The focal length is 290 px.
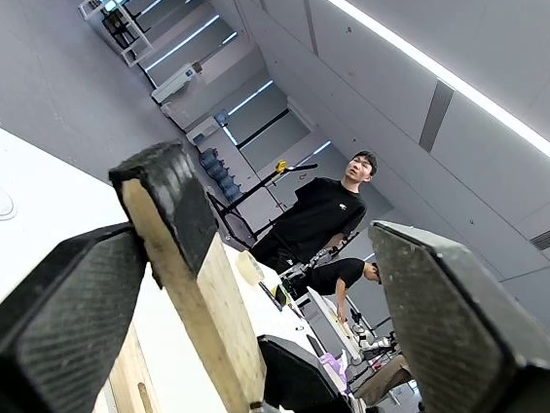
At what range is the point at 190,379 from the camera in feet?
1.29

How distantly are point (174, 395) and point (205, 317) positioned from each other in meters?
0.33

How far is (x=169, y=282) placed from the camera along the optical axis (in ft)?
0.29

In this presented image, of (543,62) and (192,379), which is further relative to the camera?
(543,62)

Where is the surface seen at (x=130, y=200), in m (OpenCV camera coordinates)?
(-0.039, -0.002, 0.079)

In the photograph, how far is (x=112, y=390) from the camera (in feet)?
0.89

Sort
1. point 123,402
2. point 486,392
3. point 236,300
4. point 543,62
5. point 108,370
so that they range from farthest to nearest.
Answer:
point 543,62, point 123,402, point 236,300, point 108,370, point 486,392

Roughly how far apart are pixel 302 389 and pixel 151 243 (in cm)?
19.6

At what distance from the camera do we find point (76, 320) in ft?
0.20

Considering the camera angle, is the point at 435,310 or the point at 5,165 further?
the point at 5,165

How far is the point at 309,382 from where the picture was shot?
8.63 inches

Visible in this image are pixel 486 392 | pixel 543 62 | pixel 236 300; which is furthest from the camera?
pixel 543 62

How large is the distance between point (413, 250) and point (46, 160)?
1.662ft

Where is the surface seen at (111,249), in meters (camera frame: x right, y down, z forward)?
(-0.041, 0.011, 0.072)

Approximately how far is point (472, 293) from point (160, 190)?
0.08 m

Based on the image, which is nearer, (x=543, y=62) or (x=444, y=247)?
(x=444, y=247)

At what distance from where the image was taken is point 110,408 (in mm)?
263

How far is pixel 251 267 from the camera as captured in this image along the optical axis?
36.84 inches

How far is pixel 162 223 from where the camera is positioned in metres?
0.08

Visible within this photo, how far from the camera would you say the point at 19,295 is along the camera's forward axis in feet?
0.18

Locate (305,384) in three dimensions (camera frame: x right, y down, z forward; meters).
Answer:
(0.023, 0.134, 0.219)

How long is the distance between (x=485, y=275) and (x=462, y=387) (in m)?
0.02
